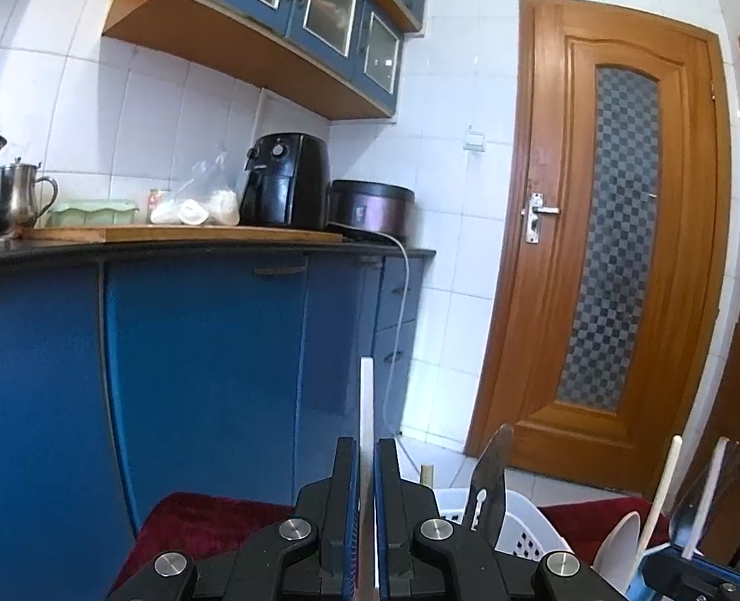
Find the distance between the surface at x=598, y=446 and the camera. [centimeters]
Roughly 127.8 centimeters
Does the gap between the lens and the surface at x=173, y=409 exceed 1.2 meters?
No
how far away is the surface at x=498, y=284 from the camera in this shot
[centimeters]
Roughly 140.8 centimeters
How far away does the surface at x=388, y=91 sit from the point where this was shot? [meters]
Roughly 1.451 meters
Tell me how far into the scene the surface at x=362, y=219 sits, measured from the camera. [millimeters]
Roughly 1341 millimeters
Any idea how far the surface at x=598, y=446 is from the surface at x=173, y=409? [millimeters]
Roughly 1426 millimeters
